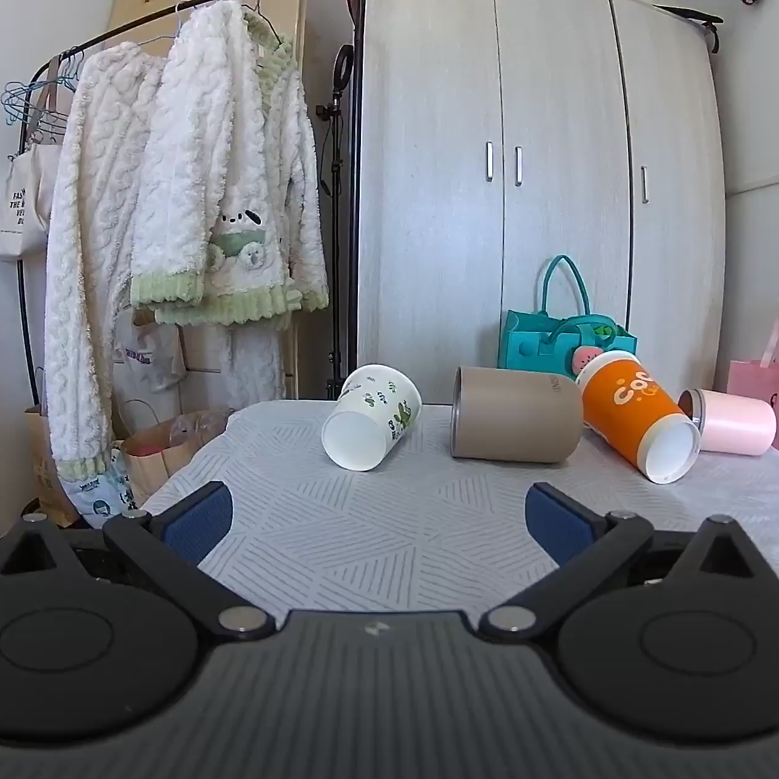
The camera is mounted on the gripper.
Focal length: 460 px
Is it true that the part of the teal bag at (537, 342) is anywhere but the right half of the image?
no

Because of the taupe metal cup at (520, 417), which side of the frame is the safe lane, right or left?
left

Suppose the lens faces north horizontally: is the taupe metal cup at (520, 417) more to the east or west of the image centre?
east

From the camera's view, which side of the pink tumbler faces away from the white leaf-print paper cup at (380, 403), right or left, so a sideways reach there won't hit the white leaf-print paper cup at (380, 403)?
right

